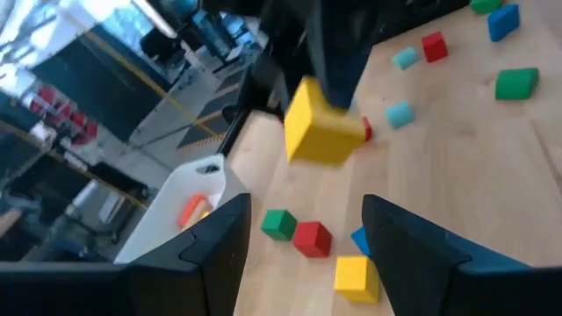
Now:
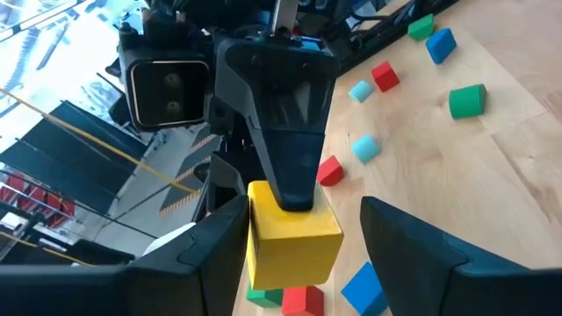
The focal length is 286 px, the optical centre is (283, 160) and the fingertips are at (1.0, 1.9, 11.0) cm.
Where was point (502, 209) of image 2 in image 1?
[522, 188]
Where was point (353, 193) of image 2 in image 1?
[378, 152]
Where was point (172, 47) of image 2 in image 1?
out of view
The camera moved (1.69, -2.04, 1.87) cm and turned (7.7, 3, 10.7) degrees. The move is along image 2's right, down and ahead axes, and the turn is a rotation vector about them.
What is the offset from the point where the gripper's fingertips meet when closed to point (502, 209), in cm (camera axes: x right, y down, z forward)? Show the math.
Same point in image 1: (522, 188)
Lens distortion: small
Without the rotation = (522, 188) rotated by (-7.7, -3, -10.7) degrees = (505, 183)
Disparity in y = 183 − 209 = -26 px
Pixels from centre = 183 − 160 = 23 px
Depth = (focal length × move down − pixels from centre × move ahead) / disparity = (286 × (-2.04) − 23 × 1.87) / (-26) = (-583.44 − 43.01) / (-26) = -626.45 / (-26) = 24.1 cm
Right of the camera ≈ 18.8 cm
Down from the camera ≈ 4.2 cm
From the fingertips = (right, down, depth) − fingertips = (18.8, 4.2, 24.1) − (1.0, 1.9, 11.0) = (17.8, 2.3, 13.1) cm
Would closing now pinch that exact spot? no
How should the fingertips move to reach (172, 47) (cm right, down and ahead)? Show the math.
Same point in image 1: out of view, so can't triangulate
Estimated depth ≈ 16.5 cm
Right of the camera = (x − centre x) × depth / focal length = (172 − 283) × 16.5 / 286 = -6.4 cm
Down from the camera = (y − centre y) × depth / focal length = (47 − 160) × 16.5 / 286 = -6.5 cm
From the fingertips = (right, down, depth) − fingertips = (-6.4, -6.5, 16.5) − (1.0, 1.9, 11.0) = (-7.4, -8.4, 5.5) cm
Would closing now pinch that exact spot? no
